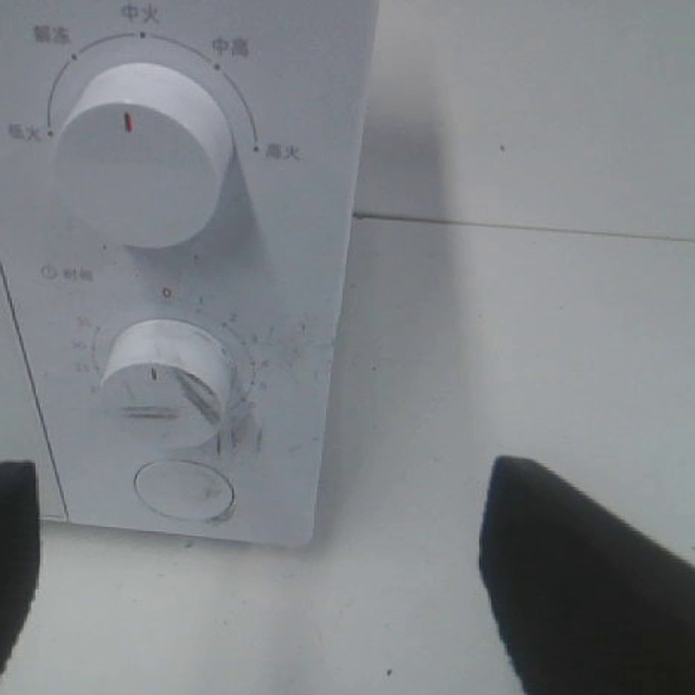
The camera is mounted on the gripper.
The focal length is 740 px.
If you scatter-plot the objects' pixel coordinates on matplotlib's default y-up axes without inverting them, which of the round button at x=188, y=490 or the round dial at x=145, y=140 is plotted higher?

The round button.

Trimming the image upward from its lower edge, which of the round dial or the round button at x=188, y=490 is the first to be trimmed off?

The round button.

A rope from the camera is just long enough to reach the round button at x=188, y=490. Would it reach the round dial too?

Yes.

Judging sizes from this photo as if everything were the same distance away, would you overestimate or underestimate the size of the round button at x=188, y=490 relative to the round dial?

Underestimate.

